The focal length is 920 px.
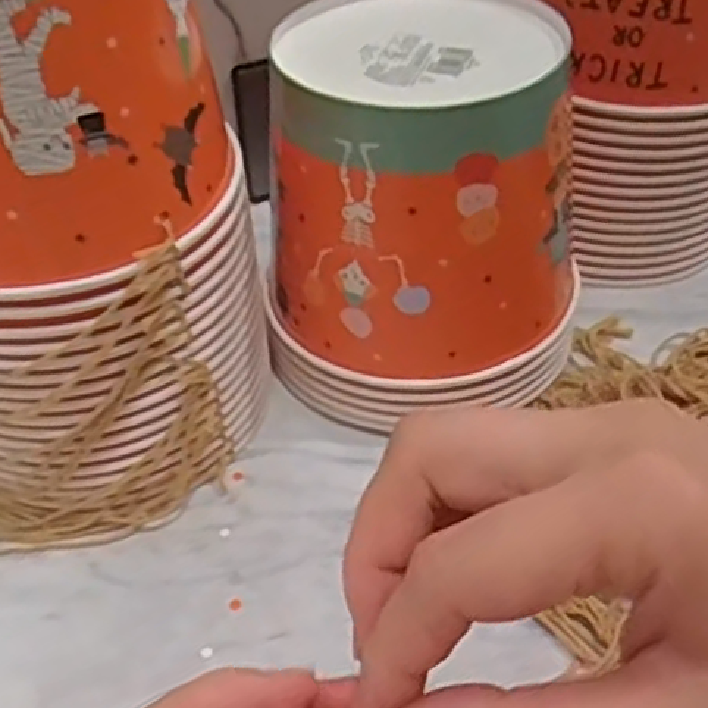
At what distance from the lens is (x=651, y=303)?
1.763 ft

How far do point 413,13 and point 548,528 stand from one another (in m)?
0.33

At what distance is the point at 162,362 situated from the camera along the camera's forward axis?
380 millimetres

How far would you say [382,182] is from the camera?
0.38 meters

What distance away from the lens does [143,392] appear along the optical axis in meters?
0.39

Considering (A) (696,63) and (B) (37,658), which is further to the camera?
(A) (696,63)

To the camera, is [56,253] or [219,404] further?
[219,404]

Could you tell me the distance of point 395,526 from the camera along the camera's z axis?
203 millimetres

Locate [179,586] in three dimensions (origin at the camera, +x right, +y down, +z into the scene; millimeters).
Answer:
(-76, 102, 401)

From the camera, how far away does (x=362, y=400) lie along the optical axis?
1.482 ft

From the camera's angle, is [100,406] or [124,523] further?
[124,523]

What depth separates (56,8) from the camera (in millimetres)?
293

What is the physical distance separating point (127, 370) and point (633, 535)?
0.820ft

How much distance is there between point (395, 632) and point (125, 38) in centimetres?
22.0

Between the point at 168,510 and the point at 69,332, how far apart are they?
11.0 cm

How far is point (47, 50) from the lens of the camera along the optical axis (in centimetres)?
29.8

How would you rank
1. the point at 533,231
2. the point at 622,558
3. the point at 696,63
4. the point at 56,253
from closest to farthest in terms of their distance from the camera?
the point at 622,558 → the point at 56,253 → the point at 533,231 → the point at 696,63

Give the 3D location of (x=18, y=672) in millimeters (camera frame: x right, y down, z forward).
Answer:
(-138, 130, 375)

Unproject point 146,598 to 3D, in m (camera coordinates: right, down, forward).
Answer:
(-0.090, 0.106, 0.398)

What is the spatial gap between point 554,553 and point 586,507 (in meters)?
0.01

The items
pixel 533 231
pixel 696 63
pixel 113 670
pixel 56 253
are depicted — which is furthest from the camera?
pixel 696 63

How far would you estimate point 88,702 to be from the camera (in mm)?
363
